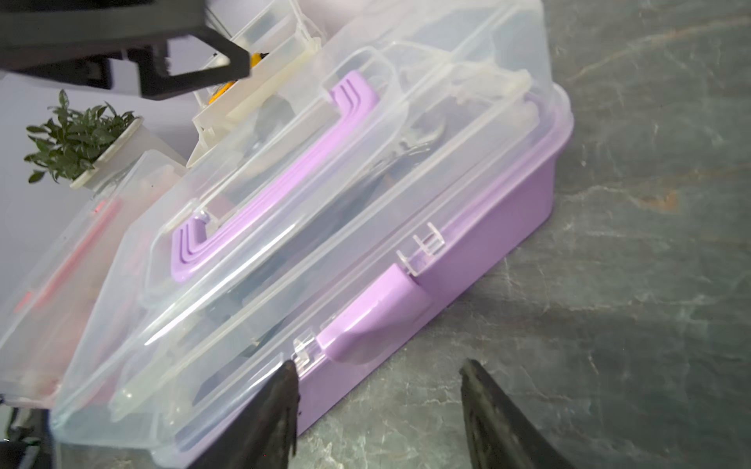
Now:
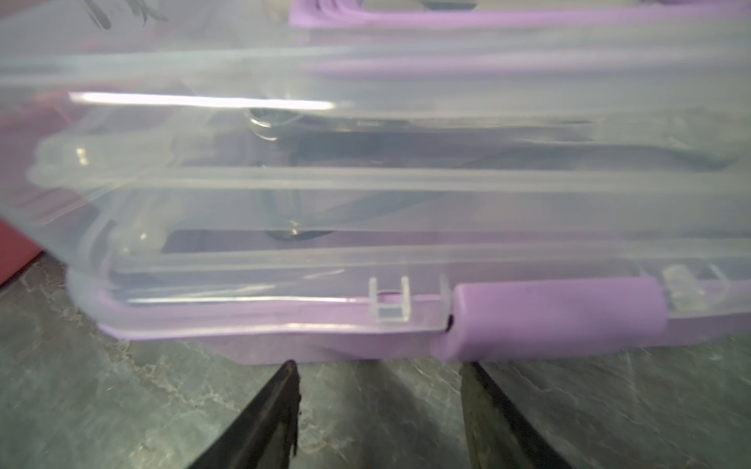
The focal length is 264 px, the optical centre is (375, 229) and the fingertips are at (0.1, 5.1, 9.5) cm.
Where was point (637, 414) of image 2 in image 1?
[511, 294]
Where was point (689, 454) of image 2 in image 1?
[545, 304]
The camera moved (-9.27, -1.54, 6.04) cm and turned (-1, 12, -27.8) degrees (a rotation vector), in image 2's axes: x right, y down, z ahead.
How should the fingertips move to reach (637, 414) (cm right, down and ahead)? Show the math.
In image 1: (511, 294)
Lens distortion: small
With the camera's turn undone = (511, 294) rotated by (1, -12, 27.8) degrees = (408, 325)
Disparity in x = 408 - 637 = -229 px
Pixels from centre = 408 - 375 = 33 px
Depth = (focal length * move right - pixels from centre * move ahead) / disparity = (264 * (-9.27) - 33 * 6.04) / (-229) = (-2447.28 - 199.32) / (-229) = -2646.6 / (-229) = 11.6 cm
Right of the camera: about 11.5 cm
Down from the camera: about 7.6 cm
Offset = (right, down, depth) - fingertips = (11.5, 7.6, 11.6) - (0.1, 5.1, 9.5) = (11.4, 2.5, 2.1) cm
If I closed now, would that point be between the fingertips? no
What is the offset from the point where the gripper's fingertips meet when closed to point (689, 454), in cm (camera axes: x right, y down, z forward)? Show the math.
In image 1: (545, 304)
Lens distortion: small
With the camera's turn undone = (545, 304) rotated by (1, -12, 27.8) degrees = (430, 345)
Disparity in x = 430 - 689 = -259 px
Pixels from centre = 430 - 375 = 55 px
Depth = (focal length * move right - pixels from centre * move ahead) / disparity = (264 * (-9.27) - 55 * 6.04) / (-259) = (-2447.28 - 332.2) / (-259) = -2779.48 / (-259) = 10.7 cm
Right of the camera: about 12.7 cm
Down from the camera: about 8.6 cm
Offset = (right, down, depth) - fingertips = (12.7, 8.6, 10.7) - (0.1, 5.1, 9.5) = (12.6, 3.5, 1.2) cm
If I closed now, would that point be between the fingertips? no
